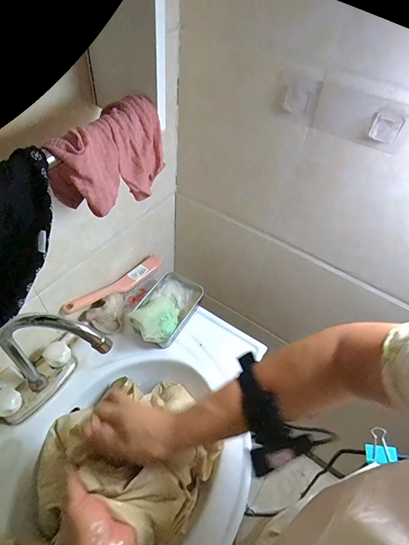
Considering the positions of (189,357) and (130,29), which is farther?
(189,357)

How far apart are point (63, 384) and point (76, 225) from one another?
0.954 feet

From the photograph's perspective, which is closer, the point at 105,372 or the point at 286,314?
the point at 105,372

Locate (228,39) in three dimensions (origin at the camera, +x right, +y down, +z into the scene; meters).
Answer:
(0.033, -0.318, 0.444)

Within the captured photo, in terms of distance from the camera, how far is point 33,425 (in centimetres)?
53.5

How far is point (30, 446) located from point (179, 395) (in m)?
0.25

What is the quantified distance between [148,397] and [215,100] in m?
0.50

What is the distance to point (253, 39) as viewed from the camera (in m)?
0.42

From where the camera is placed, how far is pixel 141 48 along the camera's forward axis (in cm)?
33.6

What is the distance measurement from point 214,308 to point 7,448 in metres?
0.56

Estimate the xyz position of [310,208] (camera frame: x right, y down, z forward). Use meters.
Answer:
(0.181, -0.109, 0.556)

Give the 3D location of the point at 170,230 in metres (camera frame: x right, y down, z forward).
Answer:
(-0.082, -0.101, 0.782)

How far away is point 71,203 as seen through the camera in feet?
1.20

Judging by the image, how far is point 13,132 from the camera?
0.36 m

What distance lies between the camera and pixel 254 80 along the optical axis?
46.0cm

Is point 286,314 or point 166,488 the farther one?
point 286,314

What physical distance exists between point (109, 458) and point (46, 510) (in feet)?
0.69

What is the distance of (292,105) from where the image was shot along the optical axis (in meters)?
0.45

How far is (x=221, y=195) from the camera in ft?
2.14

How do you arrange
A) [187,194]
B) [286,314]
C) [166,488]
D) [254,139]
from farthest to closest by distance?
[286,314] → [187,194] → [254,139] → [166,488]

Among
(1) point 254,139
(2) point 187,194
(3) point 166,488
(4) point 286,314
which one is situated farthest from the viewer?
(4) point 286,314

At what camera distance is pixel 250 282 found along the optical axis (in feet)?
2.60

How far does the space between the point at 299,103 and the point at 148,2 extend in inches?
9.06
